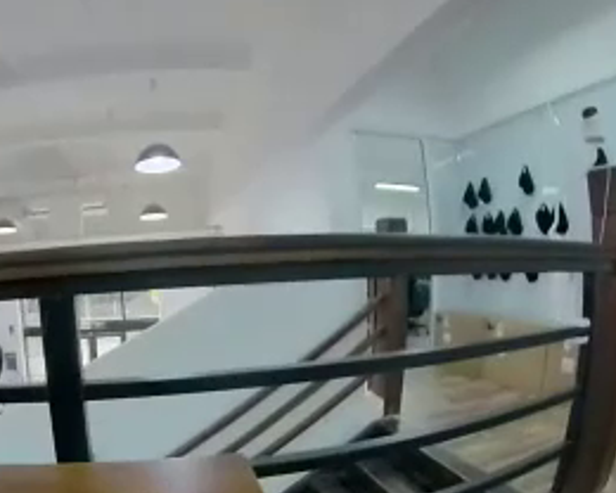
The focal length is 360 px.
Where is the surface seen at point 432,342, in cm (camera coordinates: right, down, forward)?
(141.5, 100.1, 409.7)

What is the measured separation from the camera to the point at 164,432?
1.77 m

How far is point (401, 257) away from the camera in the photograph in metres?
0.71

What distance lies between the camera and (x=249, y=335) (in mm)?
2127

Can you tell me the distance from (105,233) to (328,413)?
220.64 inches

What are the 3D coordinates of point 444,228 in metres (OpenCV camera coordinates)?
(1.501, -0.216, 4.222)

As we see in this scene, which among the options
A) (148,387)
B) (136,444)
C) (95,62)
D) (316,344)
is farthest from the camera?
(95,62)

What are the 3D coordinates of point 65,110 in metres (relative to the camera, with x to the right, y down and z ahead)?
(-3.073, -2.049, 4.061)

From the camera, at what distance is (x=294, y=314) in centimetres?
228.7

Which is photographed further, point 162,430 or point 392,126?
point 392,126

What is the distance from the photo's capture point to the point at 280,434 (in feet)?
6.89

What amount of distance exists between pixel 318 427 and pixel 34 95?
192.31 inches

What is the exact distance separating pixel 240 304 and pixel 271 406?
2.195 feet

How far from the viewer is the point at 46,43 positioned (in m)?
2.99

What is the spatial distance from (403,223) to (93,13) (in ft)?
11.20

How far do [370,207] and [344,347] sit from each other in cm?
185.4

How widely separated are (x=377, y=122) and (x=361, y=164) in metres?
0.51

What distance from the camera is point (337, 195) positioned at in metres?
3.64

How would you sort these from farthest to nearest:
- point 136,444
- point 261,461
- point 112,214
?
point 112,214, point 136,444, point 261,461

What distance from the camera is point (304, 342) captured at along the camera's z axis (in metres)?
2.27

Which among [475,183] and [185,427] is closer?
[185,427]

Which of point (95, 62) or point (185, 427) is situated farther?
point (95, 62)

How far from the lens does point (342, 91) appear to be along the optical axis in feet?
8.75
